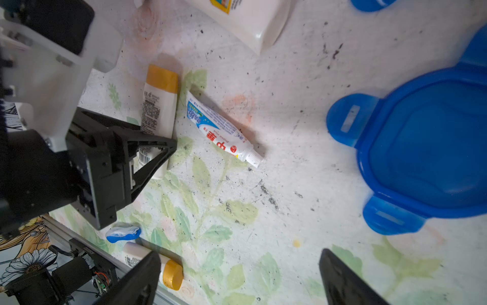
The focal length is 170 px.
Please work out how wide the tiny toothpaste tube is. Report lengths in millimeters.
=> 26 mm
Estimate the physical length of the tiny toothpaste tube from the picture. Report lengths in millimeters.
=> 96 mm
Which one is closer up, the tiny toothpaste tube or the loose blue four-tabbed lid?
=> the loose blue four-tabbed lid
